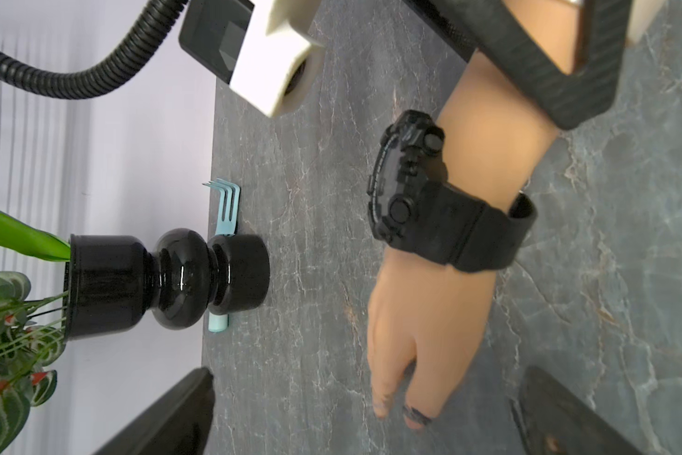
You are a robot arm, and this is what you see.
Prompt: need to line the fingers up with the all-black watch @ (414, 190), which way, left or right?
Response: right

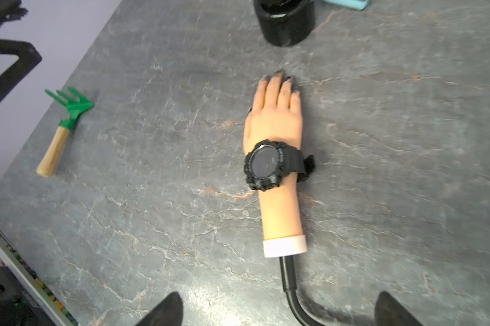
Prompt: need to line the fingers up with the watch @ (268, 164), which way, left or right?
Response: left

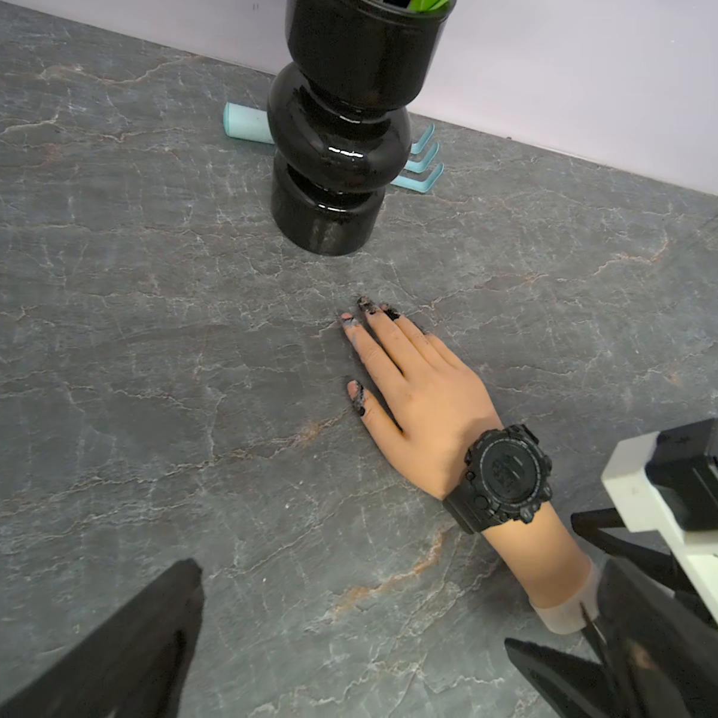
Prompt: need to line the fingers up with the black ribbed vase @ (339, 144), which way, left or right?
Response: left

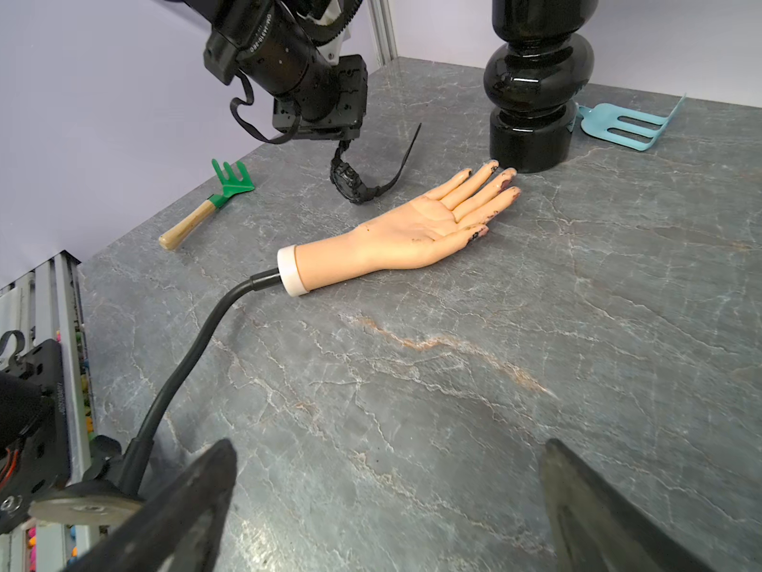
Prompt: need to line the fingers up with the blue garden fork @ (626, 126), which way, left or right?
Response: right

